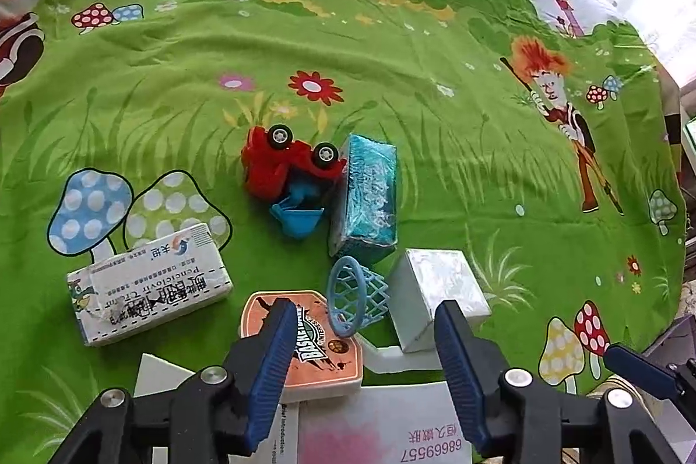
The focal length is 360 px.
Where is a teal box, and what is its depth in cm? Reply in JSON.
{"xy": [368, 196], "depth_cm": 19.1}
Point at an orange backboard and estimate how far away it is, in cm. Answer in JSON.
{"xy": [312, 352], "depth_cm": 13.6}
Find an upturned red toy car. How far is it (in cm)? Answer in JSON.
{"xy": [287, 165], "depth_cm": 17.9}
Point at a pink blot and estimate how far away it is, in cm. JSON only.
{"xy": [343, 459], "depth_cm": 12.3}
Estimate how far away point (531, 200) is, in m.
0.295
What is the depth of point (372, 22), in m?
0.317
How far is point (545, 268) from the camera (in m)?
0.266
